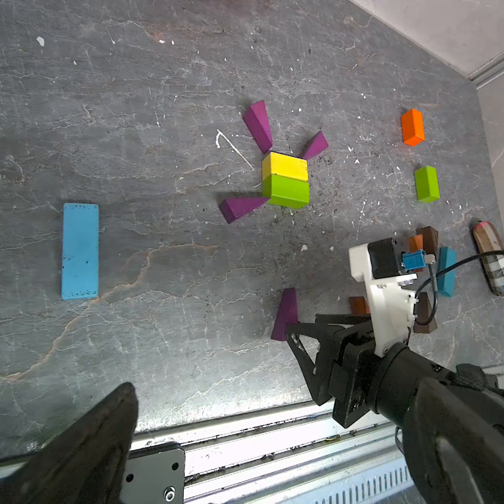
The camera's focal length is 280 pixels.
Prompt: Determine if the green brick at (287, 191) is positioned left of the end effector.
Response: No.

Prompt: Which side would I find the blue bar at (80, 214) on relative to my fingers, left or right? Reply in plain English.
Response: From the hand's current position, the blue bar at (80, 214) is to the left.

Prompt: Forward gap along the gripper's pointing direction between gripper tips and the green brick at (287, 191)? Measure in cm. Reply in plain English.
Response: To be level with the green brick at (287, 191), the gripper must still advance 30.2 cm.

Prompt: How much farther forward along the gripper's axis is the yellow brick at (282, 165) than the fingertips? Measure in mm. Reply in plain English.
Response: The fingertips would draw even with the yellow brick at (282, 165) after a forward move of 321 mm.

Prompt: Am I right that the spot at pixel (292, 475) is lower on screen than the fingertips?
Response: Yes.

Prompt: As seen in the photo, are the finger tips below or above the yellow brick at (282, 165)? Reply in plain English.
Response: The finger tips appear below the yellow brick at (282, 165) in the photo.

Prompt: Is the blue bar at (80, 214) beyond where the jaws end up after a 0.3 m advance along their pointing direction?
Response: No.

